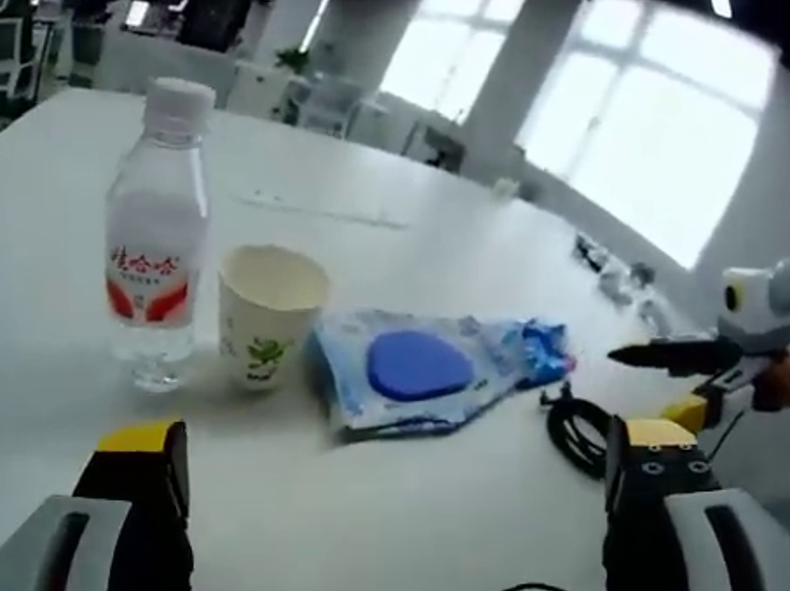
> Please tell me how long the paper cup located at x=272, y=288 is. Report lengths in cm. Number only.
9.2
> How far into the scene is the paper cup located at x=272, y=288, counting from the camera (cm)? Number only.
24.5
